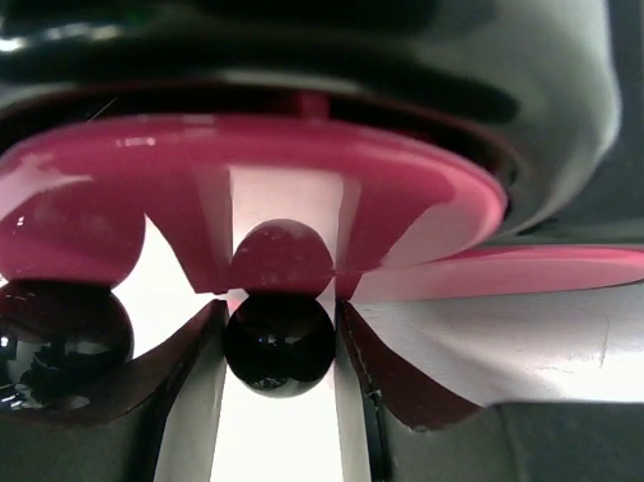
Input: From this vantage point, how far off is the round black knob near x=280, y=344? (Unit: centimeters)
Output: The round black knob near x=280, y=344 sits about 12.4 centimeters away.
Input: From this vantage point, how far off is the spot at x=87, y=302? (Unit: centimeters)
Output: The spot at x=87, y=302 sits about 9.3 centimeters away.
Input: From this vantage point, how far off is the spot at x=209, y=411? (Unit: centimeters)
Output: The spot at x=209, y=411 sits about 11.3 centimeters away.
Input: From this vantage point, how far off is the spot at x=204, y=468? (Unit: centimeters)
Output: The spot at x=204, y=468 sits about 10.8 centimeters away.
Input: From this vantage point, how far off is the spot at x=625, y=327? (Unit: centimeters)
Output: The spot at x=625, y=327 sits about 10.8 centimeters away.
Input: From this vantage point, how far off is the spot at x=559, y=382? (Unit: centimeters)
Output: The spot at x=559, y=382 sits about 11.5 centimeters away.
